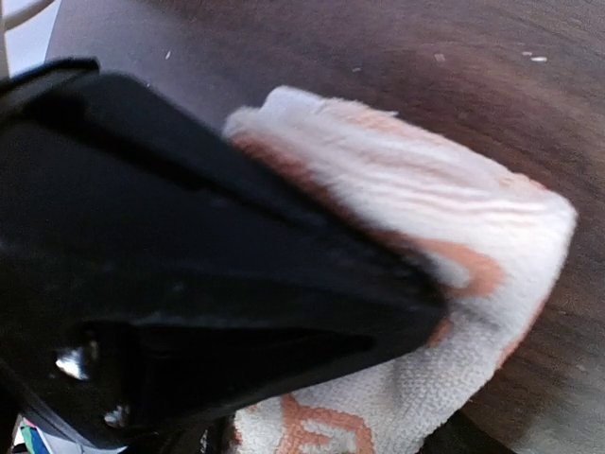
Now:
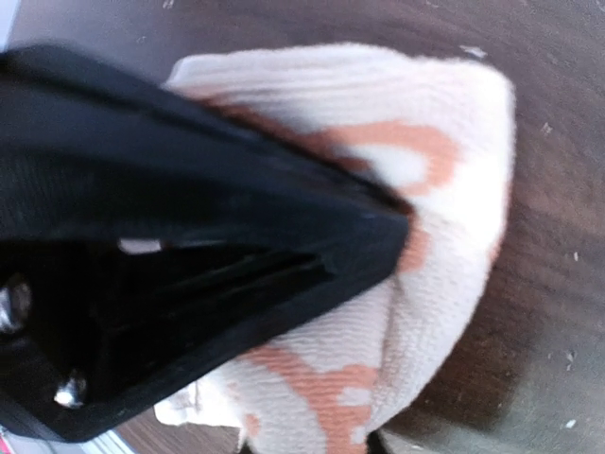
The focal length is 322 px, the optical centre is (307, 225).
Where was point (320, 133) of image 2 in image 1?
moved
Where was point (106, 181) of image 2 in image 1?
on the gripper
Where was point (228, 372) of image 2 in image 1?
moved
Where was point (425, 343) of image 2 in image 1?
moved
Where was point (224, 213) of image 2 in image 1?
moved
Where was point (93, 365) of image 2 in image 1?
on the gripper
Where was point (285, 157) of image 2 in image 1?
moved
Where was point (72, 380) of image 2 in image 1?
on the gripper
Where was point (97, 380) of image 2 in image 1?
on the gripper
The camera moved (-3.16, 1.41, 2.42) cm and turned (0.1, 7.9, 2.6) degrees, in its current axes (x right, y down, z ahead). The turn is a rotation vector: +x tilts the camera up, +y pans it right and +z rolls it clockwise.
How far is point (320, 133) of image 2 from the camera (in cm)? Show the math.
Same point in image 1: it moved, so can't triangulate
Estimated depth ≈ 5.3 cm
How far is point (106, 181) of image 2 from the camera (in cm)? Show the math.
Same point in image 1: it moves with the camera, so can't triangulate
Estimated depth ≈ 2.5 cm
